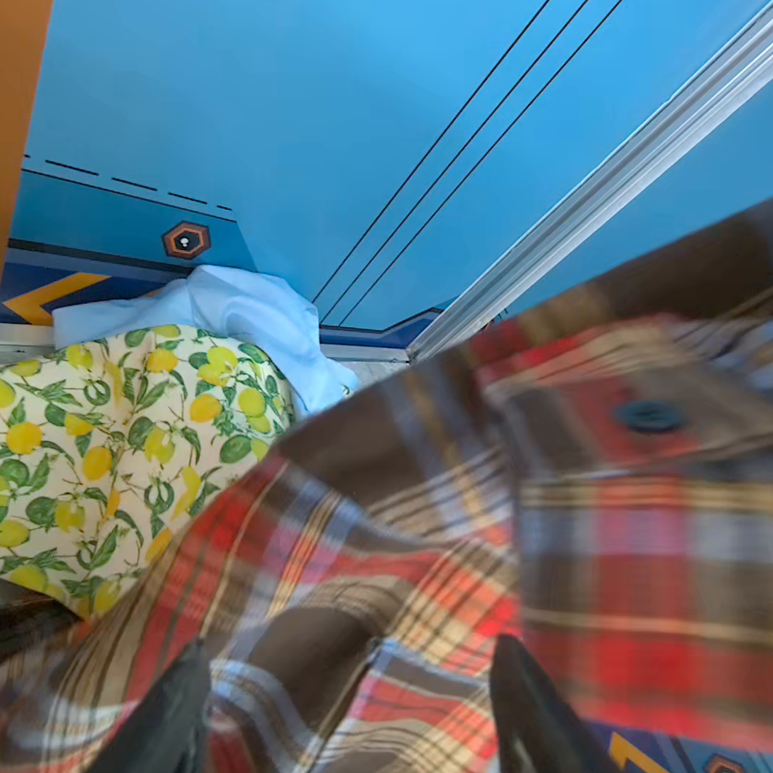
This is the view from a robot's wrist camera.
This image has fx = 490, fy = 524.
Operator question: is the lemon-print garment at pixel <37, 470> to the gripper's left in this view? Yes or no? Yes
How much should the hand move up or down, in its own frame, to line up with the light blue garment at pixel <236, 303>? Down 4.7 cm
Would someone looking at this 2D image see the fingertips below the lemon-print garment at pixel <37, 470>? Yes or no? Yes
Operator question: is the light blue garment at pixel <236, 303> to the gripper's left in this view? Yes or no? Yes
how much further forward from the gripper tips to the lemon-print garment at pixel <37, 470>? 24.0 cm
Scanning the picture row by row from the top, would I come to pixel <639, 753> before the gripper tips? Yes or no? No
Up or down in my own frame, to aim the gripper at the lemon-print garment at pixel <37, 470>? Down
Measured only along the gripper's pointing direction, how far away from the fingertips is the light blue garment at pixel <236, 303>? 36.2 cm
